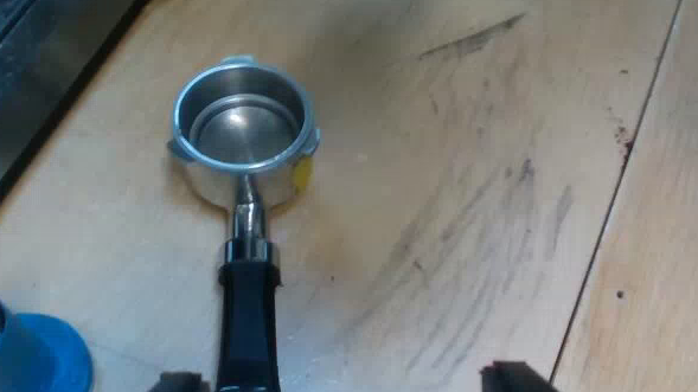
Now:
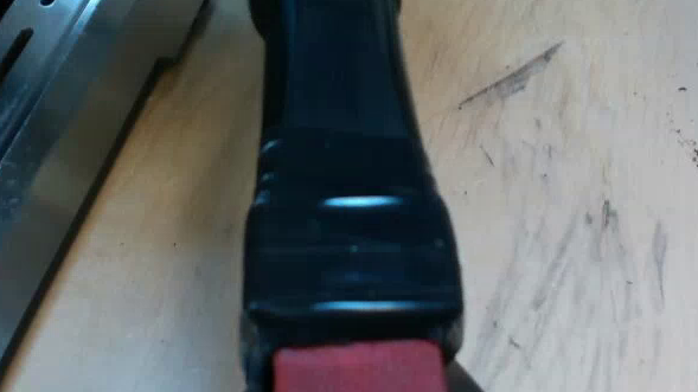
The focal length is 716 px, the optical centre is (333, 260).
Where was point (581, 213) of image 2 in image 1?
[503, 167]
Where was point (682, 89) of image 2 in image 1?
[623, 71]
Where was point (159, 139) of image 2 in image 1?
[150, 44]
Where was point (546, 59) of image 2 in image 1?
[508, 26]
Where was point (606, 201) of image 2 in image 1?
[527, 160]
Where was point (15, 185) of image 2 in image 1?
[13, 61]
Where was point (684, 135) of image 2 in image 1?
[613, 113]
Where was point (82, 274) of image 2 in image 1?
[64, 149]
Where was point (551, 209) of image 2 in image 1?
[478, 159]
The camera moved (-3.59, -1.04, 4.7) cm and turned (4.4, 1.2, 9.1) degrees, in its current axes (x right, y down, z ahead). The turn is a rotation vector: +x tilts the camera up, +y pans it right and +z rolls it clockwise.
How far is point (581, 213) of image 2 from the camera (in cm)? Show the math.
Match in image 1: (503, 167)
Lens distortion: small
Without the rotation = (503, 167) rotated by (-4.4, -1.2, -9.1) degrees = (474, 198)
Disparity in x = 474 - 581 = -107 px
Pixels from centre = 474 - 333 = 141 px
Depth = (focal length * move right - pixels from centre * move ahead) / disparity = (716 * (-3.59) - 141 * 4.7) / (-107) = (-2570.44 - 662.7) / (-107) = -3233.14 / (-107) = 30.2 cm
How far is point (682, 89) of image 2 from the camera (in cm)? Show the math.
Match in image 1: (623, 71)
Lens distortion: small
Without the rotation = (623, 71) rotated by (-4.4, -1.2, -9.1) degrees = (572, 89)
Disparity in x = 572 - 682 = -110 px
Pixels from centre = 572 - 333 = 239 px
Depth = (focal length * move right - pixels from centre * move ahead) / disparity = (716 * (-3.59) - 239 * 4.7) / (-110) = (-2570.44 - 1123.3) / (-110) = -3693.74 / (-110) = 33.6 cm
